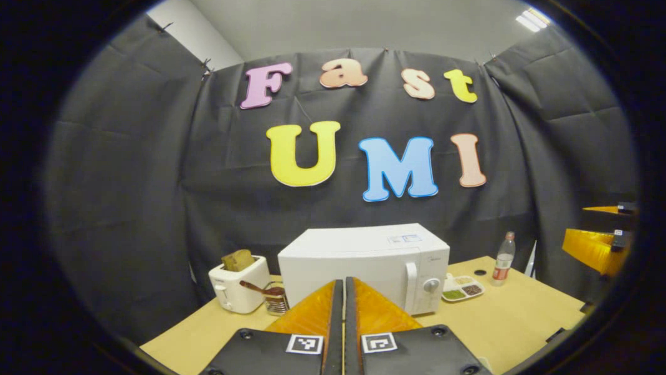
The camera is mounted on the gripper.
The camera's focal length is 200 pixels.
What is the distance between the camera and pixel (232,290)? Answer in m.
approx. 0.480 metres
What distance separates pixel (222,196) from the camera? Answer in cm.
approx. 87.0 centimetres
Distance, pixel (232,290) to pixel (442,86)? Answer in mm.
approx. 1527 millimetres
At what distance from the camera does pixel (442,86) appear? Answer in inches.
approx. 37.2 inches
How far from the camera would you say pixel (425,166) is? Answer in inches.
approx. 34.9 inches
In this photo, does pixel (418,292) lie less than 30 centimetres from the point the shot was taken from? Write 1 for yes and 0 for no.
0
